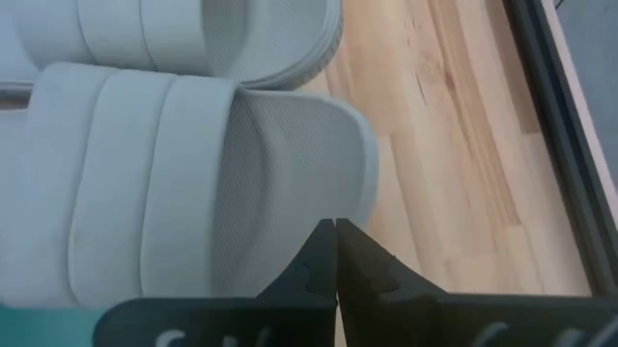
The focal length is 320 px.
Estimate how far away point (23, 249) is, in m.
0.107
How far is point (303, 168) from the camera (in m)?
0.134
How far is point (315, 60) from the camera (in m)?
0.144
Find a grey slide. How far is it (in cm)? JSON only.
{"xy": [256, 42], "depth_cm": 15.5}
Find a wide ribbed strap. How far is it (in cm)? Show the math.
Location: (68, 88)
Endpoints: (32, 305), (72, 66)
Size in the image = √((72 − 32)² + (305 − 66)²) = 242 px
Real size ≈ 8.9 cm
Depth = focal length × real size ÷ size in the image = 320 × 8.9 ÷ 242 = 11.8 cm
